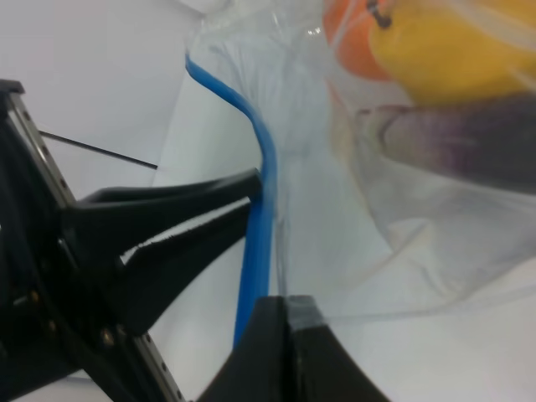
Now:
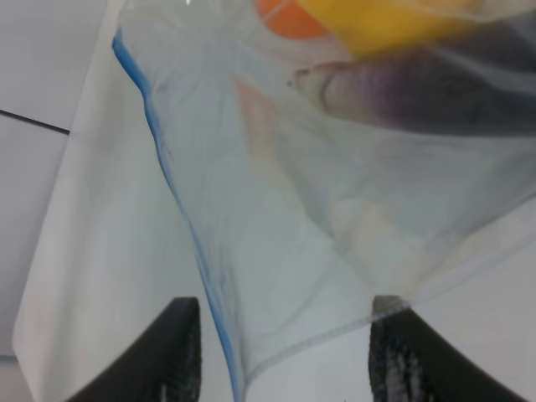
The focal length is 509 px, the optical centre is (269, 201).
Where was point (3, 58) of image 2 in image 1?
[99, 101]
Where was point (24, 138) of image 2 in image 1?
[117, 174]
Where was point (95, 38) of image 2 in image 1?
[181, 80]
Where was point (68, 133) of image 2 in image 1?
[156, 168]
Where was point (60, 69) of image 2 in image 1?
[149, 109]
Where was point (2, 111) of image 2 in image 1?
[98, 150]
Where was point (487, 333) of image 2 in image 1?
on the gripper
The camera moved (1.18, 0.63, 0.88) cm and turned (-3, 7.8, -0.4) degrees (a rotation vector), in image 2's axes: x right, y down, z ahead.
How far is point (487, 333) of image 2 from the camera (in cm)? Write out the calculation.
In image 1: it moves with the camera, so can't triangulate
Depth by eye ≈ 9.9 cm
